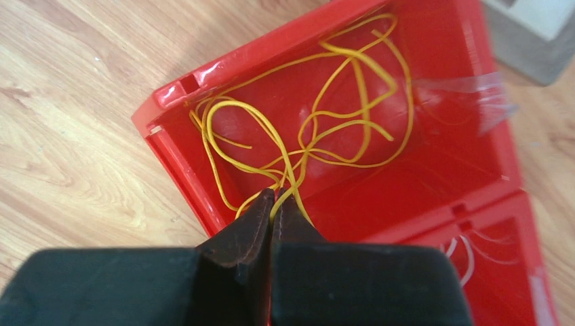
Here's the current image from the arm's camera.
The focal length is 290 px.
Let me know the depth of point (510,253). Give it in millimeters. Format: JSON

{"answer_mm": 168}

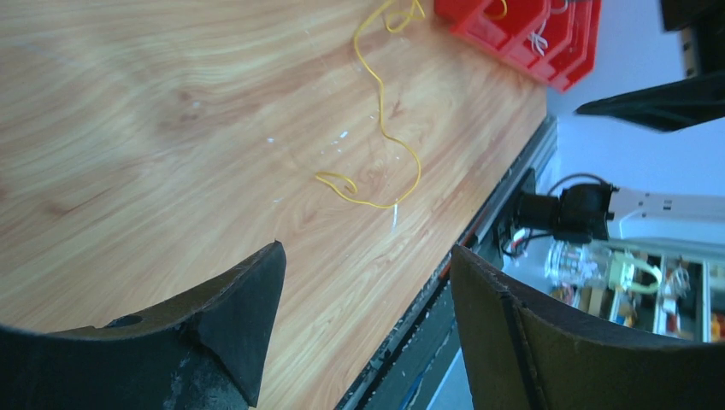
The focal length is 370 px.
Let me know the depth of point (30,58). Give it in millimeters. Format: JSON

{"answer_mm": 144}

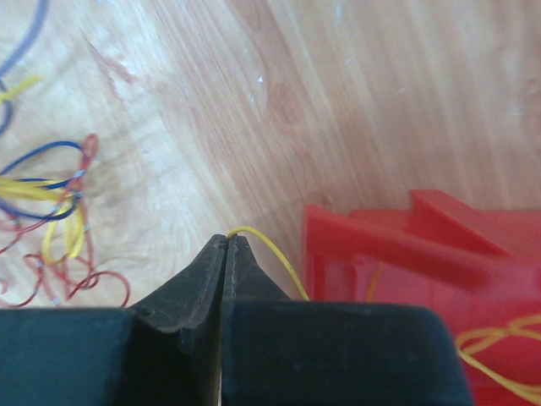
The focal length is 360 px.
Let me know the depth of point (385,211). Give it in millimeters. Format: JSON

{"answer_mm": 171}

